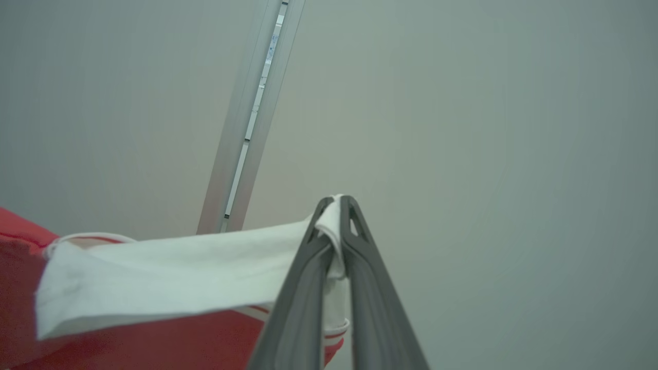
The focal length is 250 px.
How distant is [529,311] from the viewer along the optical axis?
0.402 metres

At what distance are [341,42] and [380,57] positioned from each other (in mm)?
64

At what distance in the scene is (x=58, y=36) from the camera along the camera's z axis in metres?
0.419

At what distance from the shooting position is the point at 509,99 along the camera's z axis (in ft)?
1.256

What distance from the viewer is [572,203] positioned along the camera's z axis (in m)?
0.388

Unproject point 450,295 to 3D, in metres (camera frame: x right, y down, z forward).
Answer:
(0.198, 0.181, 0.407)

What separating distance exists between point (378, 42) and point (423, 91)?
4.01 inches

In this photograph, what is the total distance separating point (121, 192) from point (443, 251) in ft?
1.784

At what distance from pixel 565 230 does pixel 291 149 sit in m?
0.455

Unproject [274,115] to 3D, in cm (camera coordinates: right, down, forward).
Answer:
(-8.5, -10.8, 39.8)

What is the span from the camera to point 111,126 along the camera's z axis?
1.367 feet

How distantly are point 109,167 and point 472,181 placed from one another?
1.963 ft

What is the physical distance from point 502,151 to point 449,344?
32.7 centimetres

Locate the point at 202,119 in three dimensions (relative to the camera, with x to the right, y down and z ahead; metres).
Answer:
(-0.203, -0.104, 0.405)

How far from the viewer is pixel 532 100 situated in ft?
1.250

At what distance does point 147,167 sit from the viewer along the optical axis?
0.415m

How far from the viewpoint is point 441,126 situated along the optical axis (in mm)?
390

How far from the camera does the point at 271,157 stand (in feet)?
1.316
